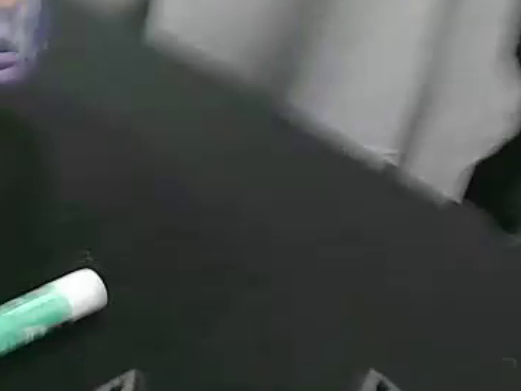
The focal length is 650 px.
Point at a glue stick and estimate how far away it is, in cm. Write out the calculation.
Location: (16, 322)
Opposite edges: (7, 302), (25, 343)
Span in the image = sqrt((25 - 7)^2 + (343 - 302)^2) = 45 px
Actual span: about 2.0 cm
Depth = focal length * actual span / span in the image = 650 * 2.0 / 45 = 28.9 cm
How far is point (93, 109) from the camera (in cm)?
42.0
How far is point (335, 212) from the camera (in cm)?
41.1
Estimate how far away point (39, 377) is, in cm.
29.4
